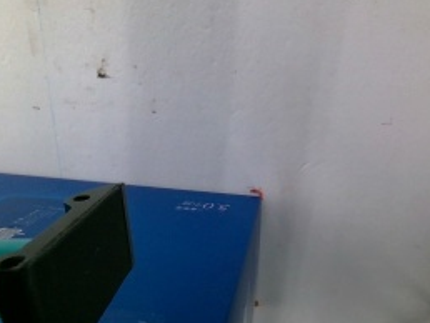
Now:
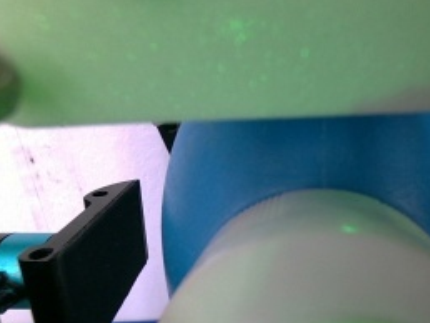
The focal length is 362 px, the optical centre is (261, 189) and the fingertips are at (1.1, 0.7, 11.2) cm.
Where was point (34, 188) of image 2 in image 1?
[35, 1]
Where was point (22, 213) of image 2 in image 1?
[16, 30]
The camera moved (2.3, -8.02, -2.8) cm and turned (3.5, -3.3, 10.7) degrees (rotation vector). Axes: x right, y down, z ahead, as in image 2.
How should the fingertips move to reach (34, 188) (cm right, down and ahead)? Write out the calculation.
Match in image 1: (35, 1)
Lens distortion: small
With the camera's turn undone = (35, 1) rotated by (-3.5, 3.3, -10.7) degrees = (41, 74)
Disparity in y = 74 - 188 = -114 px
Pixels from centre = 74 - 189 = -115 px
Depth = (focal length * move down - pixels from centre * move ahead) / disparity = (362 * (-8.02) - (-115) * (-2.8)) / (-114) = (-2903.24 - 322) / (-114) = -3225.24 / (-114) = 28.3 cm
Right of the camera: about -18.0 cm
Down from the camera: about 0.0 cm
Offset = (right, down, depth) - fingertips = (-18.0, 0.0, 28.3) - (1.1, 0.7, 11.2) = (-19.1, -0.7, 17.1) cm
Between the fingers? no
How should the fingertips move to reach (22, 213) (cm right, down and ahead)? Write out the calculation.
Match in image 1: (16, 30)
Lens distortion: small
With the camera's turn undone = (16, 30) rotated by (-3.5, 3.3, -10.7) degrees = (28, 104)
Disparity in y = 104 - 213 = -109 px
Pixels from centre = 104 - 189 = -85 px
Depth = (focal length * move down - pixels from centre * move ahead) / disparity = (362 * (-8.02) - (-85) * (-2.8)) / (-109) = (-2903.24 - 238) / (-109) = -3141.24 / (-109) = 28.8 cm
Right of the camera: about -19.2 cm
Down from the camera: about 2.0 cm
Offset = (right, down, depth) - fingertips = (-19.2, 2.0, 28.8) - (1.1, 0.7, 11.2) = (-20.3, 1.3, 17.6) cm
Between the fingers? no
